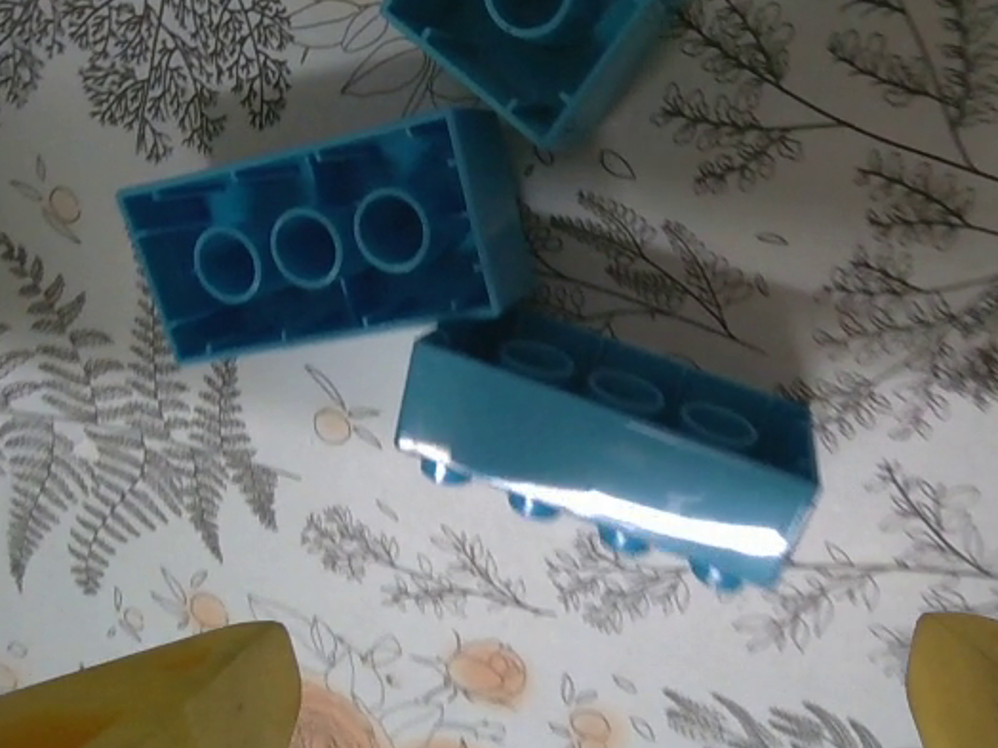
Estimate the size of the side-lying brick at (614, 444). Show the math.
True size ~ 6.3 cm
Edge pixels: (408, 373), (809, 511)
Apparent size = sqrt((809 - 408)**2 + (511 - 373)**2) = 424 px
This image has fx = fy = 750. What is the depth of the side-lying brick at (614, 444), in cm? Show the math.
Depth = focal length * true size / apparent size = 750 * 6.3 / 424 = 11.1 cm
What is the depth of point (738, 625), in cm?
15.0
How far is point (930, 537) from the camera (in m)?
0.136
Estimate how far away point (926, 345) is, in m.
0.126
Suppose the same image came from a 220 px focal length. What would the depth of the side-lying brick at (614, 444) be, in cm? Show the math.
Depth = focal length * true size / apparent size = 220 * 6.3 / 424 = 3.3 cm
